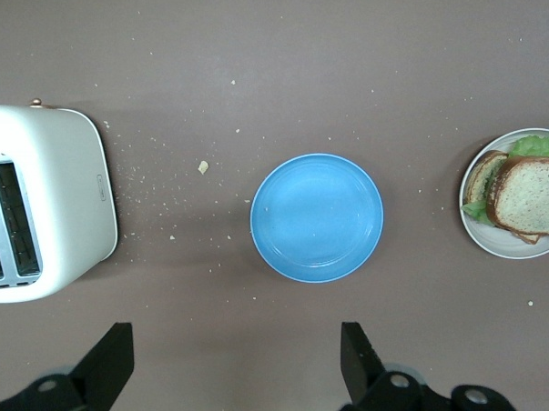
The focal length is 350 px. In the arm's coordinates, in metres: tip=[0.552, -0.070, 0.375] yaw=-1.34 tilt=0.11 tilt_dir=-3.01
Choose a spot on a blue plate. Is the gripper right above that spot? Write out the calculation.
Blue plate: pixel (317, 217)
Where the gripper would land: (256, 187)
Gap right in the image ≈ 0.093 m
Gap up in the image ≈ -0.049 m
Image right, in the arm's axes = (cos(yaw), sin(yaw)) = (cos(-1.34), sin(-1.34)) = (0.229, -0.973)
Image up, in the arm's axes = (-sin(yaw), cos(yaw)) = (0.973, 0.229)
Move = gap right × image right + gap up × image up = 0.093 × (0.229, -0.973) + (-0.049) × (0.973, 0.229) = (-0.026, -0.102) m
Goal = tip + move = (0.552, -0.070) + (-0.026, -0.102) = (0.526, -0.172) m
Length of the move = √((-0.026)² + (-0.102)²) = 0.105 m
Lined up (within 0.02 m)? 0.105 ≥ 0.02, so no
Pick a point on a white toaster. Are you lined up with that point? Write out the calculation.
White toaster: pixel (31, 203)
Where the gripper would land: (256, 187)
Gap right in the image ≈ -0.239 m
Gap up in the image ≈ 0.015 m, ignoring height (the point only appears below the landing spot because of the viewpoint)
Image right, in the arm's axes = (cos(yaw), sin(yaw)) = (cos(-1.34), sin(-1.34)) = (0.229, -0.973)
Image up, in the arm's axes = (-sin(yaw), cos(yaw)) = (0.973, 0.229)
Move = gap right × image right + gap up × image up = -0.239 × (0.229, -0.973) + 0.015 × (0.973, 0.229) = (-0.040, 0.236) m
Goal = tip + move = (0.552, -0.070) + (-0.040, 0.236) = (0.512, 0.166) m
Length of the move = √((-0.040)² + 0.236²) = 0.239 m
Lined up (within 0.02 m)? 0.239 ≥ 0.02, so no
